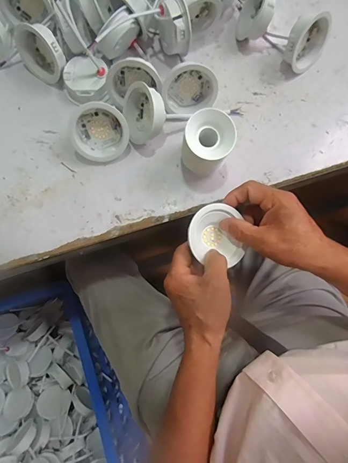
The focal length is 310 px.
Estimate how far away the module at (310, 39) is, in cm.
41.8
